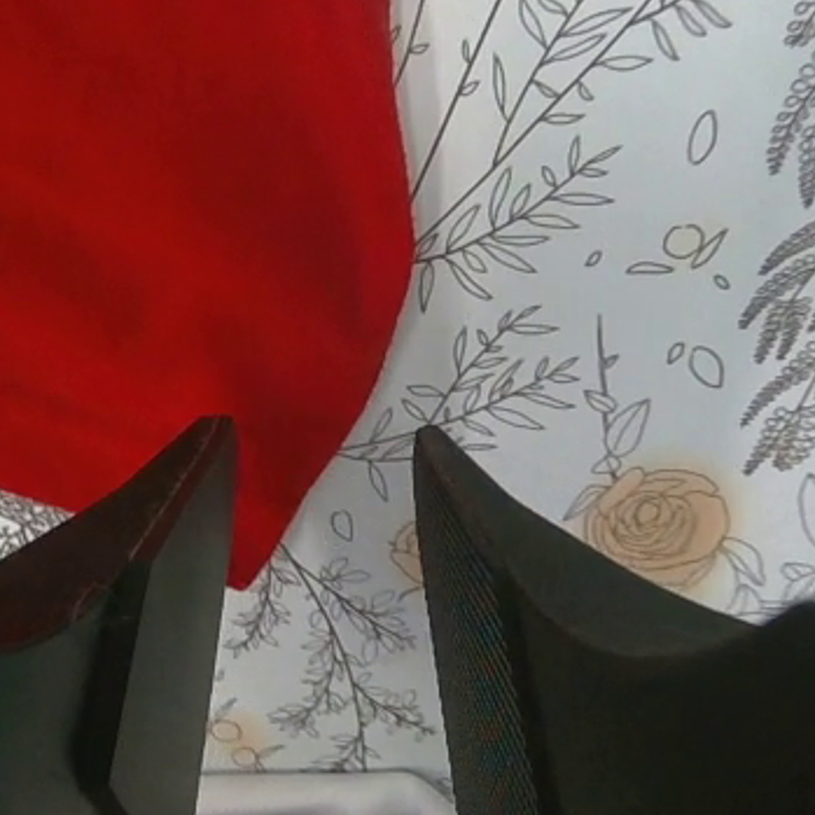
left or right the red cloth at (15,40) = left
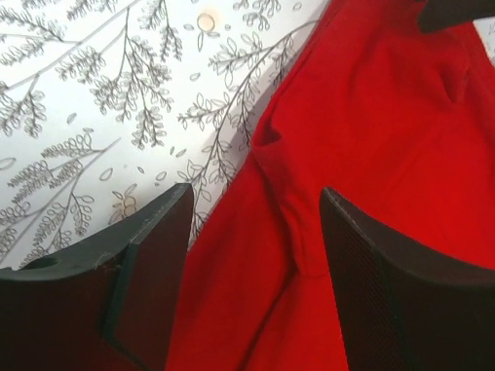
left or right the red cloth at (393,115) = right
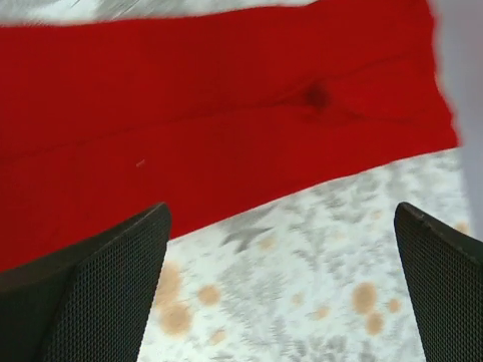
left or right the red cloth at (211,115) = left
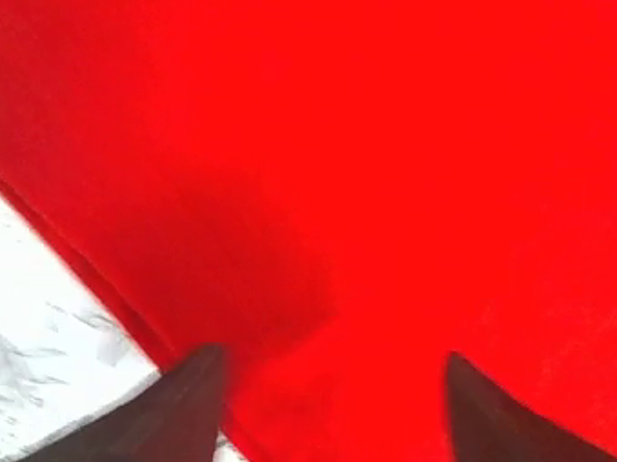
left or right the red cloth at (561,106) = right
